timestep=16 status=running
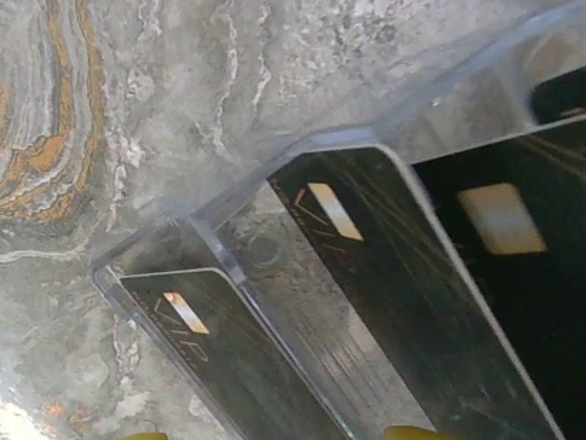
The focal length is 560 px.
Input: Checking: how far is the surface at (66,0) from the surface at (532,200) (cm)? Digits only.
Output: 10.5
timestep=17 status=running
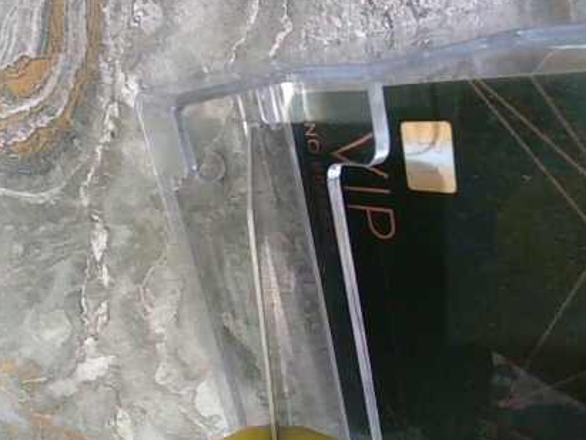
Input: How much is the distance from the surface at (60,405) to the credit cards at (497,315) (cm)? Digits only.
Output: 10.4
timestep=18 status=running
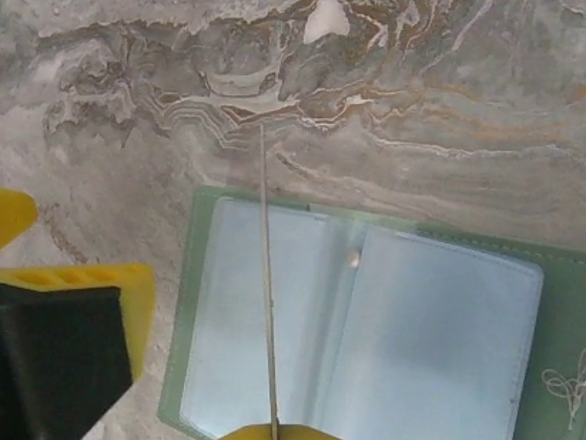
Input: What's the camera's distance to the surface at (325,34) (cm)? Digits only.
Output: 21.4
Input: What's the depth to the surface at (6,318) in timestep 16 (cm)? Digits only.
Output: 13.2
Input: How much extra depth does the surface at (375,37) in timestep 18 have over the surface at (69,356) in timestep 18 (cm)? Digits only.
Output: 4.2
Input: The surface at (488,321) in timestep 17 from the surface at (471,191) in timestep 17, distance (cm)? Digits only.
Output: 1.9
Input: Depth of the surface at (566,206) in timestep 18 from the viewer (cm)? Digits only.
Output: 15.3
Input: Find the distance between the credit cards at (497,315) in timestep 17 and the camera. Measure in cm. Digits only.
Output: 8.2
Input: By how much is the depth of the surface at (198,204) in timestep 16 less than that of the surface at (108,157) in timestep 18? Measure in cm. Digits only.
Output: 16.7
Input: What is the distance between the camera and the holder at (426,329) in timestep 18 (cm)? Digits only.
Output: 17.3
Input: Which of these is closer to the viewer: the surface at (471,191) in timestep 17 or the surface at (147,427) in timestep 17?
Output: surface at (471,191) in timestep 17
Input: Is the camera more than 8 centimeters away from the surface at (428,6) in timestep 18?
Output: yep
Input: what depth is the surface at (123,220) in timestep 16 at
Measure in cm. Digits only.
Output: 13.3
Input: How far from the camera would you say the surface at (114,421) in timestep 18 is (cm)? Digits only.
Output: 27.3
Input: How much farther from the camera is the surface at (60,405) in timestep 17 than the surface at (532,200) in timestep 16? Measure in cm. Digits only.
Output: 6.1
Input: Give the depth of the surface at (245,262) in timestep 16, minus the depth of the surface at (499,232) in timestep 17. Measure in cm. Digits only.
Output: 6.2
